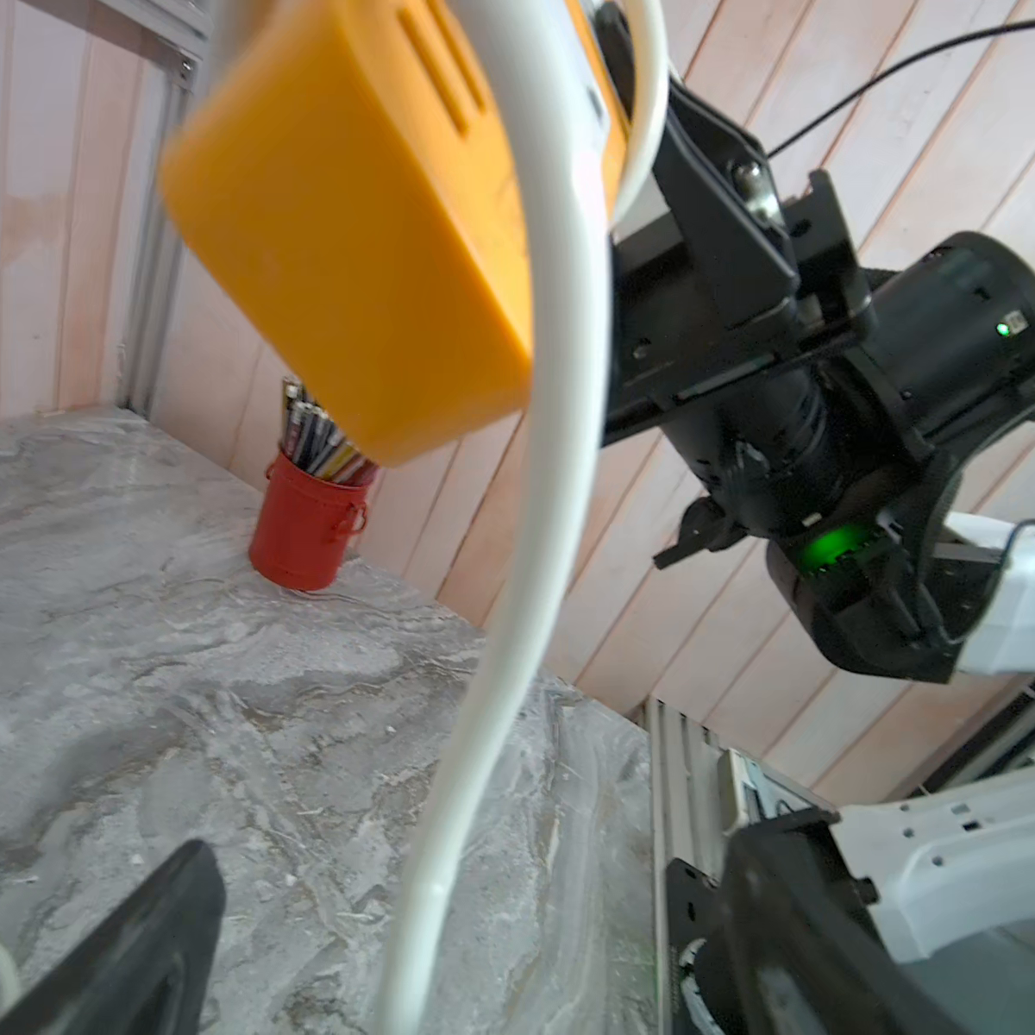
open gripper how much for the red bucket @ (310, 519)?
3.2 in
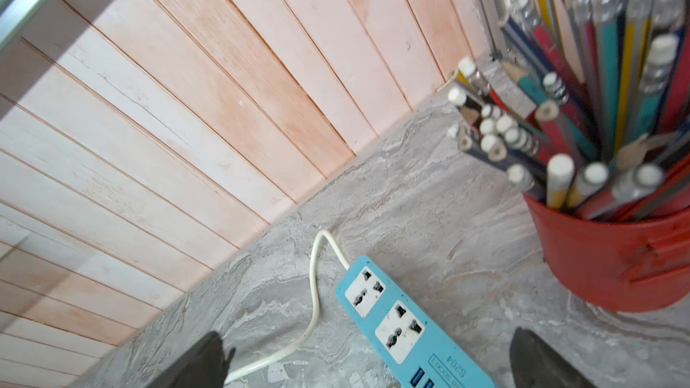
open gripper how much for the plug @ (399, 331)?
1.3 in
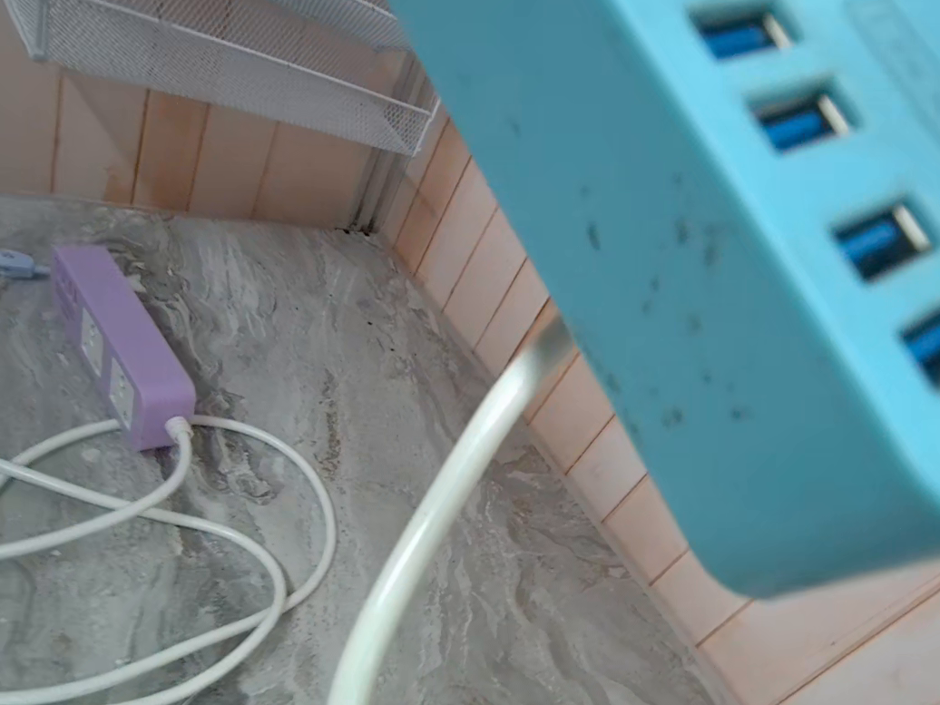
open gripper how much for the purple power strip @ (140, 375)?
2.0 in
